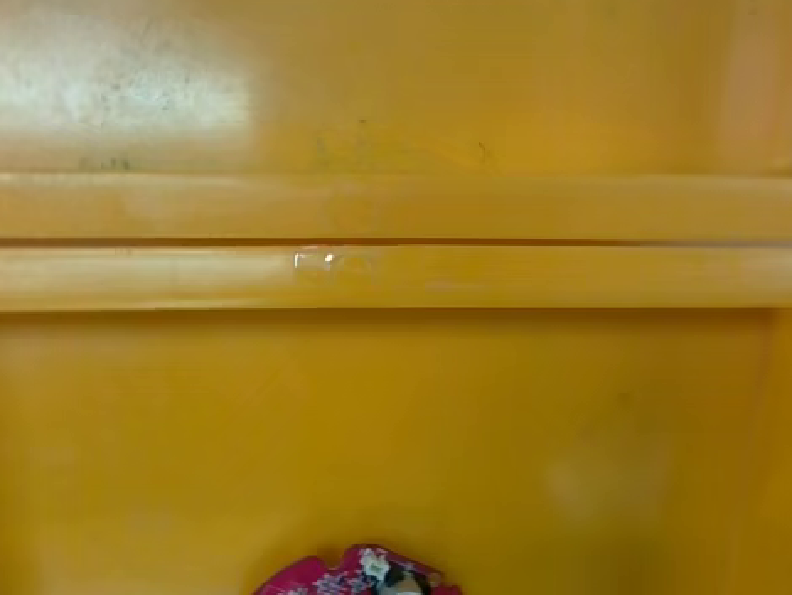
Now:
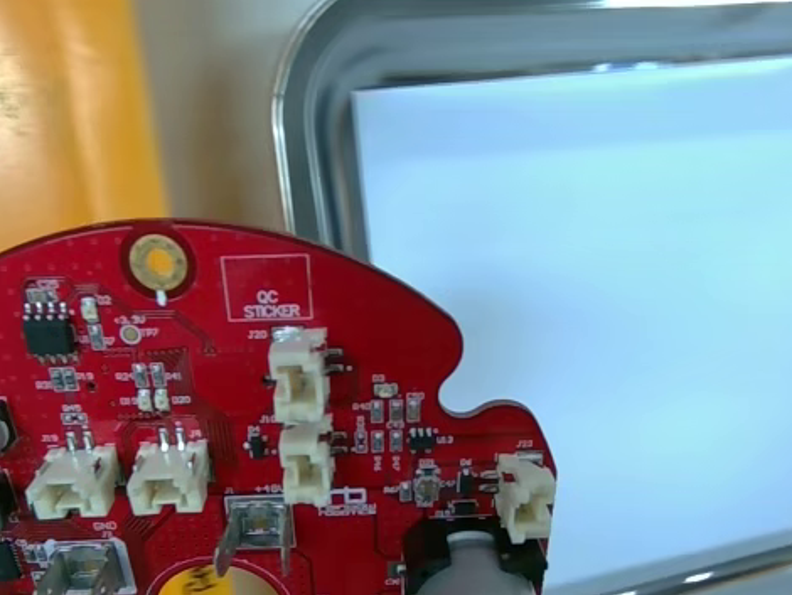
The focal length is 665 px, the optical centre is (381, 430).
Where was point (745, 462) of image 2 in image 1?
out of view
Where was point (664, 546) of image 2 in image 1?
out of view
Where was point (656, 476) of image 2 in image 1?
out of view
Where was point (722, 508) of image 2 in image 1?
out of view
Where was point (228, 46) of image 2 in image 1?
out of view
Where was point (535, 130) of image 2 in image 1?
out of view
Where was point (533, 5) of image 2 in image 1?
out of view
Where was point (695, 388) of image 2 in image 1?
out of view
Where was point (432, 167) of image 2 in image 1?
out of view
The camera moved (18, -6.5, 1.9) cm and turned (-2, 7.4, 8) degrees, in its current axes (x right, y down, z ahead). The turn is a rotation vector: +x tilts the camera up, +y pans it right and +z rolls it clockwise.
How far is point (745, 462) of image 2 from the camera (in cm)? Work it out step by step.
Same point in image 1: out of view, so can't triangulate
Depth ≈ 29.2 cm
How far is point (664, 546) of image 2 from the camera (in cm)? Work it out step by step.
Same point in image 1: out of view, so can't triangulate
Depth ≈ 29.6 cm
